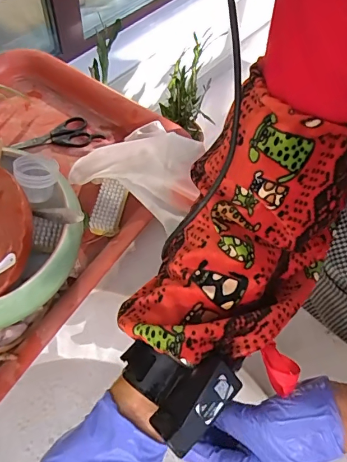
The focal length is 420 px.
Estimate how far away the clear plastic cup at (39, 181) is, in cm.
43.0
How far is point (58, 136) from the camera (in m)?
0.573
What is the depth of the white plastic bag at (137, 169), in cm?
53.2
